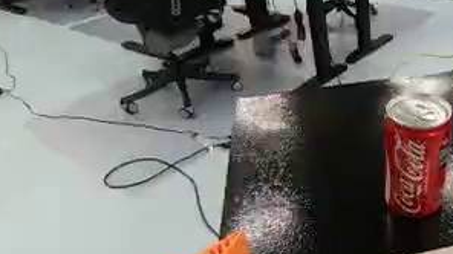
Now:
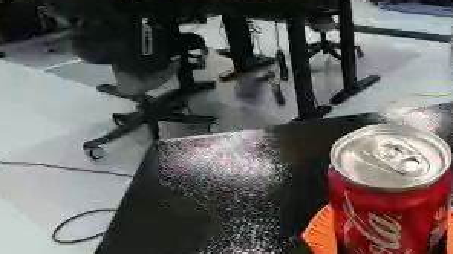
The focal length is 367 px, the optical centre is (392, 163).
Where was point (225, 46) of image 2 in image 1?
[241, 3]
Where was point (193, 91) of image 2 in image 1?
[213, 48]
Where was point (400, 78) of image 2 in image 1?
[412, 38]
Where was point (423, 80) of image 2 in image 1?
[435, 40]
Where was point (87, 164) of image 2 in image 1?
[126, 118]
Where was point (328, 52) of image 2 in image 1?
[342, 10]
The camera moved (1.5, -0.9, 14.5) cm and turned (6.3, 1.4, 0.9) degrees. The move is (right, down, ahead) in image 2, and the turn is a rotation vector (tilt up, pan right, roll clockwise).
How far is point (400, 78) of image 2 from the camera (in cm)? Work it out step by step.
In image 1: (412, 38)
Lens distortion: small
Corrected for the turn = (412, 38) rotated by (-6.3, -1.4, -0.9) degrees = (401, 81)
Shift in y = 81 - 78 = 3 px, too small to triangulate
Depth by eye: about 285.9 cm
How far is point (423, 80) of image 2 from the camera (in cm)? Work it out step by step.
In image 1: (435, 40)
Lens distortion: small
Corrected for the turn = (435, 40) rotated by (-6.3, -1.4, -0.9) degrees = (423, 83)
Shift in y = 83 - 80 = 3 px, too small to triangulate
Depth by eye: about 283.2 cm
